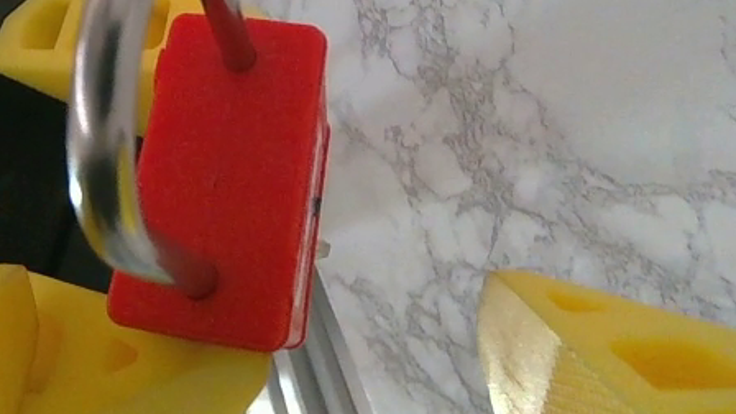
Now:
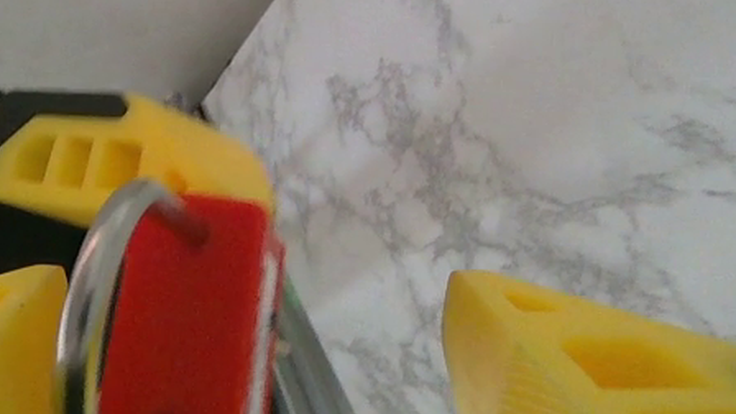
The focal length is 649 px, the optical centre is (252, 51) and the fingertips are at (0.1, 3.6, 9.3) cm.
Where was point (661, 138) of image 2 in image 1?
out of view
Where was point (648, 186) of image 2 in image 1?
[724, 184]
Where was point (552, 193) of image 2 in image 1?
[606, 169]
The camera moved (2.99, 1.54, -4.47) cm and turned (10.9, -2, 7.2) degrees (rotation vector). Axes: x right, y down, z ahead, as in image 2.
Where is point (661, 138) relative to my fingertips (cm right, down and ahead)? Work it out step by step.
In image 1: out of view, so can't triangulate
Depth by eye: about 27.9 cm
Right of the camera: about 17.8 cm
Down from the camera: about 3.8 cm
Offset = (right, down, depth) - fingertips = (17.8, 3.8, 27.9) - (0.1, 3.6, 9.3) = (17.7, 0.2, 18.6) cm
Between the fingers? no
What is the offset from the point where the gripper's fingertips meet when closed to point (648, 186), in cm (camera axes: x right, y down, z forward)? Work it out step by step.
In image 1: (724, 184)
Lens distortion: small
Corrected for the turn = (724, 184) rotated by (-10.9, 2, -7.2) degrees = (808, 256)
Shift in x = 808 - 648 = 160 px
Pixels from centre = 808 - 252 = 556 px
Depth = (focal length * move right - pixels from centre * move ahead) / shift = (649 * 2.99 - 556 * (-4.47)) / 160 = (1940.51 - (-2485.32)) / 160 = 4425.83 / 160 = 27.7 cm
Right of the camera: about 17.1 cm
Down from the camera: about 5.8 cm
Offset = (right, down, depth) - fingertips = (17.1, 5.8, 27.7) - (0.1, 3.6, 9.3) = (17.0, 2.2, 18.4) cm
Between the fingers? no
